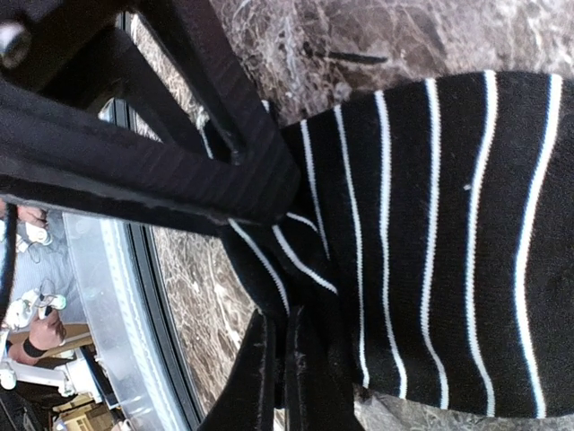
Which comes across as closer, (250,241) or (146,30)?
(250,241)

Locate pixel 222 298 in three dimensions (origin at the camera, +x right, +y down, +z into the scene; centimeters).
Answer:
(-2.4, 3.5, 12.7)

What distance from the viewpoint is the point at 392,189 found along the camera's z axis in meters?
0.06

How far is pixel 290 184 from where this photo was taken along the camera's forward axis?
0.233 feet

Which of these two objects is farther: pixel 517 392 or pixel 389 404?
pixel 389 404

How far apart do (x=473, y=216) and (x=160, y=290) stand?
17.7cm

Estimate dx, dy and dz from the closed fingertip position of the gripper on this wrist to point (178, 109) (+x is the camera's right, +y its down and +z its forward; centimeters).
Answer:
(-3.2, -6.3, 0.7)

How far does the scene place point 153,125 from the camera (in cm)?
8.5

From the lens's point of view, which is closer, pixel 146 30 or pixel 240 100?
pixel 240 100

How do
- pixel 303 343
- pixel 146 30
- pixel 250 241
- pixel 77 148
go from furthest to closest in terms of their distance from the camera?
pixel 146 30, pixel 250 241, pixel 303 343, pixel 77 148

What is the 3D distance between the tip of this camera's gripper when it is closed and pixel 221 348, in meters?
0.07

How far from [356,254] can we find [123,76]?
8.5cm

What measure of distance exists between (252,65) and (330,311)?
3.13 inches

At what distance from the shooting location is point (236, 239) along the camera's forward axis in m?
0.09

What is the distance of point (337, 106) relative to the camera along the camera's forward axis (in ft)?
0.23

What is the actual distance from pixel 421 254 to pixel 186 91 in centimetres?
11.4

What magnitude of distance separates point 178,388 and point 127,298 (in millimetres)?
86

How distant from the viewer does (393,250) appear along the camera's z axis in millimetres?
66

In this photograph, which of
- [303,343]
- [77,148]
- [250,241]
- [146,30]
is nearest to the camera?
[77,148]

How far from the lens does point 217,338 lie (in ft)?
0.45

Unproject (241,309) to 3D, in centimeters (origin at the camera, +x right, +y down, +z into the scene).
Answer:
(-1.4, 3.7, 11.9)

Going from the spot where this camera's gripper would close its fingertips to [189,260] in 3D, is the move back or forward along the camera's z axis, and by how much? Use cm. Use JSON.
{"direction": "forward", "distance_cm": 6.3}

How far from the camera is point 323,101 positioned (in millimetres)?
77

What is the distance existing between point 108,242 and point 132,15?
0.19 metres

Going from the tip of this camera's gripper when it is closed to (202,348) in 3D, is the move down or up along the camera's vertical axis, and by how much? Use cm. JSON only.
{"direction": "down", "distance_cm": 4.2}

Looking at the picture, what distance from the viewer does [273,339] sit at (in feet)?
0.21

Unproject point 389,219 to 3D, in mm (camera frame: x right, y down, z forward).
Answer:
(25, 1, 65)
